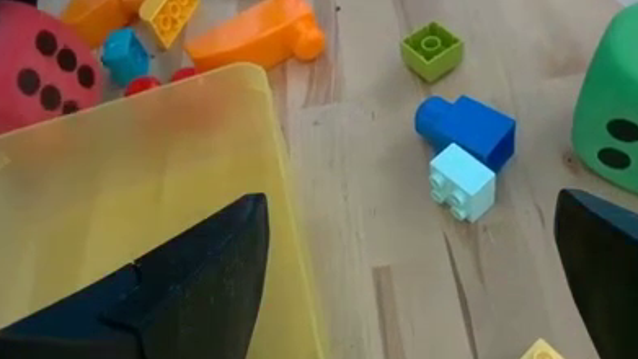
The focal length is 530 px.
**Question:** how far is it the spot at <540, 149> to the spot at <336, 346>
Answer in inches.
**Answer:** It's about 6.6 in.

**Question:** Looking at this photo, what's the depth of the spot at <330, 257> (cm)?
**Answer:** Depth: 31.3 cm.

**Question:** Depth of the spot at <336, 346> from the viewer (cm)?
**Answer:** I'd say 28.4 cm.

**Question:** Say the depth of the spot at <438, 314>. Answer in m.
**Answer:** 0.280 m from the camera.

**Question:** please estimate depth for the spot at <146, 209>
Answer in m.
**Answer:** Somewhere near 0.364 m.

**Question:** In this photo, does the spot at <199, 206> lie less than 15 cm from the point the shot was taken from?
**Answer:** no

